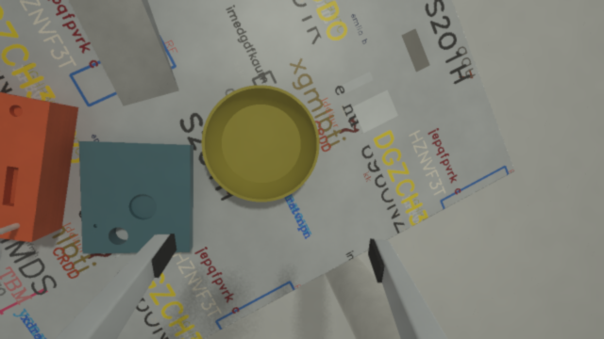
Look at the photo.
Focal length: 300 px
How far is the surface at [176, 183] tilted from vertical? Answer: 90 deg.
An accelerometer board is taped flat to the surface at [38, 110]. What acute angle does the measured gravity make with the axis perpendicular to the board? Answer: 0 deg.
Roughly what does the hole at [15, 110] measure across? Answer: 0.4 inches.
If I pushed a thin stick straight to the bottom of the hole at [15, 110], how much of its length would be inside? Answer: 0.2 inches.
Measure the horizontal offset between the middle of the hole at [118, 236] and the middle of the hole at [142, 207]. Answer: 1.6 inches.
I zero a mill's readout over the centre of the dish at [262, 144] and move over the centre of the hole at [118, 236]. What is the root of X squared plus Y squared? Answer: 7.1 inches.
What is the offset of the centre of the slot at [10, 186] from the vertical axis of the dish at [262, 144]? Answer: 9.1 inches.
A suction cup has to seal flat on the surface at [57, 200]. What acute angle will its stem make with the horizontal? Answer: 0 deg.
